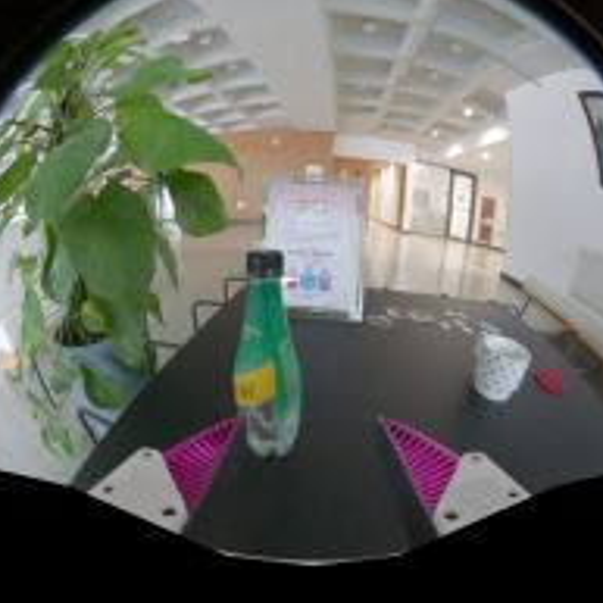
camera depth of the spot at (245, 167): 720.4 cm
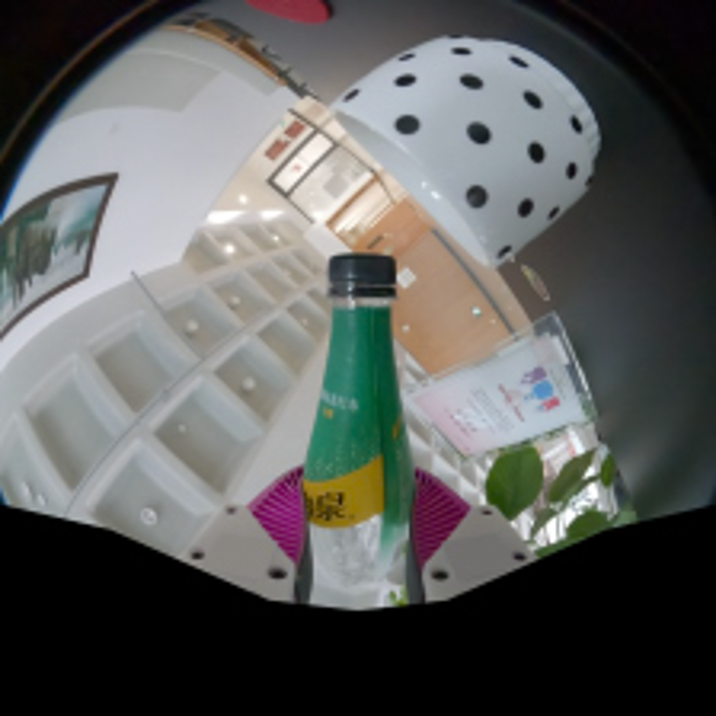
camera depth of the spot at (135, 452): 176.7 cm
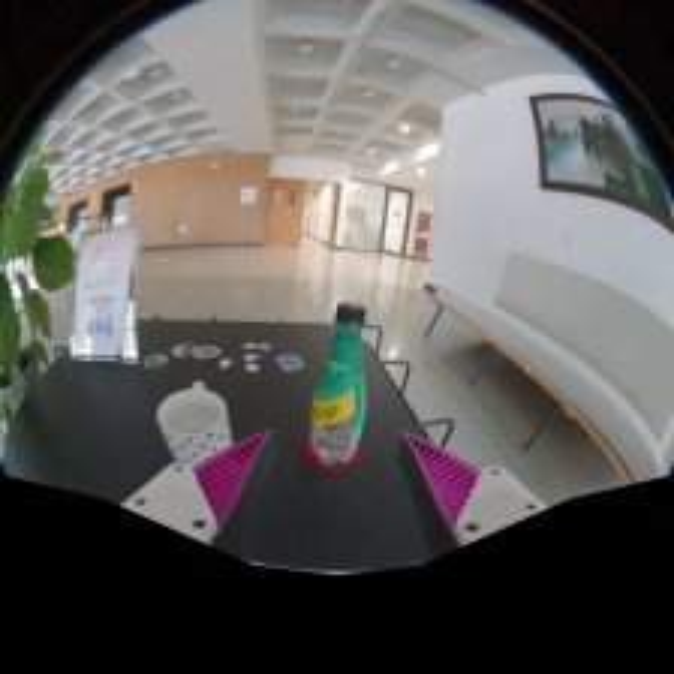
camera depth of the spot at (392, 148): 527.5 cm
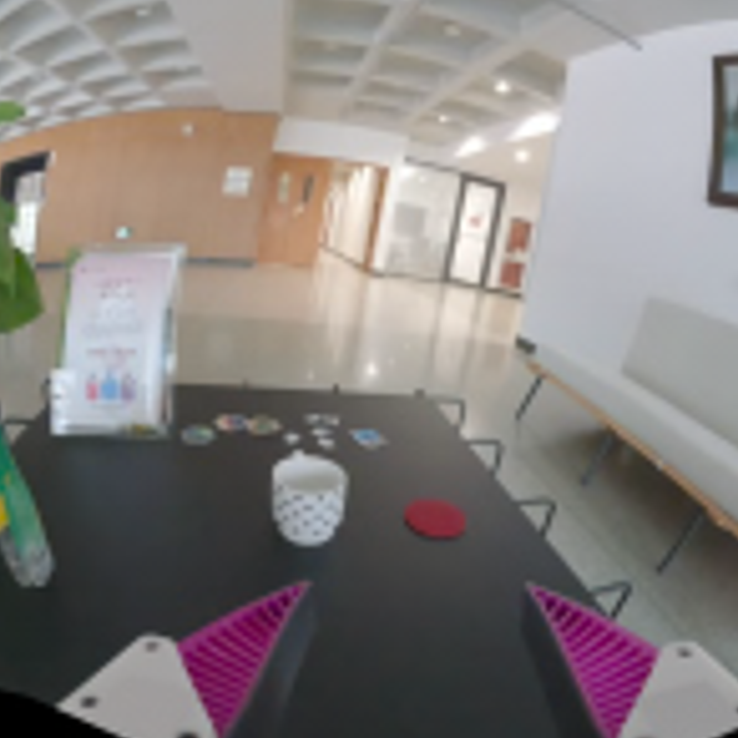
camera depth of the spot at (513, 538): 57.1 cm
